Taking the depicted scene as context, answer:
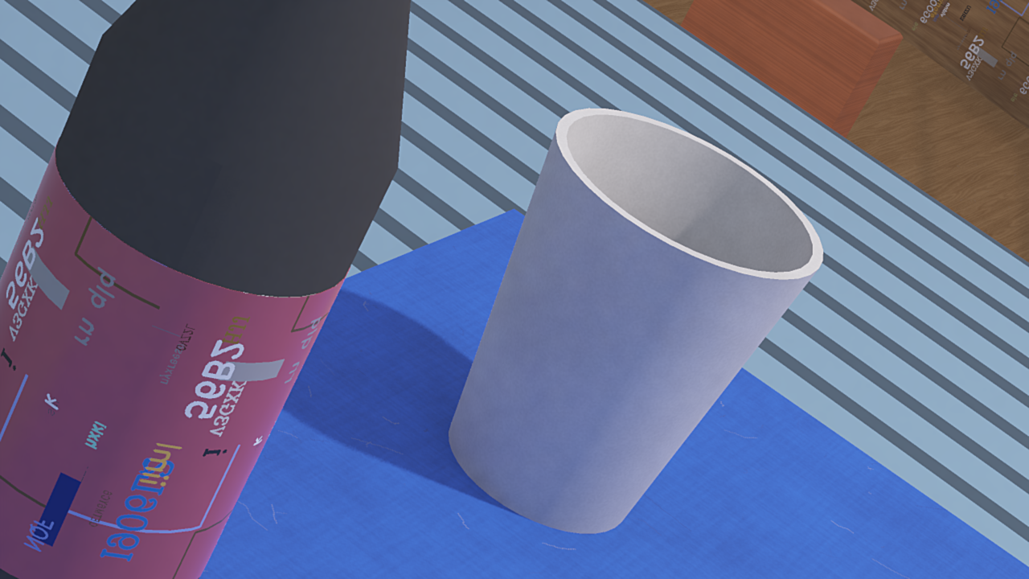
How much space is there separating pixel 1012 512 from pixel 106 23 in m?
0.332

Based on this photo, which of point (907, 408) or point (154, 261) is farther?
point (907, 408)

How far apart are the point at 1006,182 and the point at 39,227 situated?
3204 mm

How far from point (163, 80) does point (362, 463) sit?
22.6 cm

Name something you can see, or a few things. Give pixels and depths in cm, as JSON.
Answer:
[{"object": "cup", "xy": [622, 316], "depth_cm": 62.5}]

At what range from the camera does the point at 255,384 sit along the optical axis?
0.468 metres

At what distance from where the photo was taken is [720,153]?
679 millimetres

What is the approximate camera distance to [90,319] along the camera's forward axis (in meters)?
0.455

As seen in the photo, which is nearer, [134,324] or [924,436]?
[134,324]

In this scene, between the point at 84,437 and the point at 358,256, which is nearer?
the point at 84,437

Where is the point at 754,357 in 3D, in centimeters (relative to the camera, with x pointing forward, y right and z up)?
(81.3, 7.8, -2.2)

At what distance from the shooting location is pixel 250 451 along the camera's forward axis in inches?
19.04

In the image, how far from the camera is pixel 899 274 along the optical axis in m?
0.930

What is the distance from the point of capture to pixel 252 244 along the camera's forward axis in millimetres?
447

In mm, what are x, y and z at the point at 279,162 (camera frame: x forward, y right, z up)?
(440, -41, 22)

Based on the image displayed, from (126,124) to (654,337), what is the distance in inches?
8.47

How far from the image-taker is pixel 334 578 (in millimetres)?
599

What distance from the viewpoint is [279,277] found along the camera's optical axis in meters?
0.453
